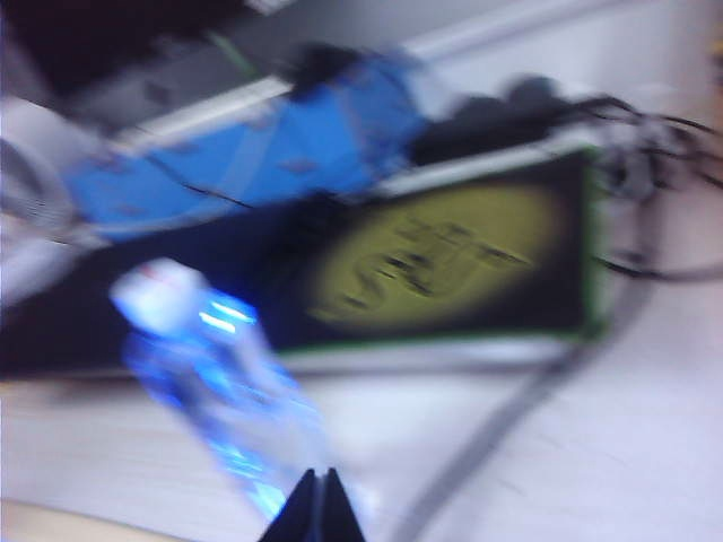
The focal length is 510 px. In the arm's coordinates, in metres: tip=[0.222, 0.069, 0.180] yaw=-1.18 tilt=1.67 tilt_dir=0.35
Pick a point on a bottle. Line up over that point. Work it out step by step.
Bottle: at (216, 374)
Spot straight below the gripper: below the picture
Offset right in the picture ~ -0.082 m
Offset up in the picture ~ 0.119 m
Picture right, in the arm's axes = (cos(yaw), sin(yaw)) = (cos(-1.18), sin(-1.18)) = (0.381, -0.925)
Picture up, in the arm's axes = (-sin(yaw), cos(yaw)) = (0.925, 0.381)
Move = offset right * picture right + offset up * picture up = -0.082 * (0.381, -0.925) + 0.119 * (0.925, 0.381) = (0.079, 0.121) m
Goal = tip + move = (0.222, 0.069) + (0.079, 0.121) = (0.301, 0.190) m
Distance to move = sqrt(0.079**2 + 0.121**2) = 0.145 m
Lined up before moving (within 0.02 m)? 0.145 >= 0.02, so no
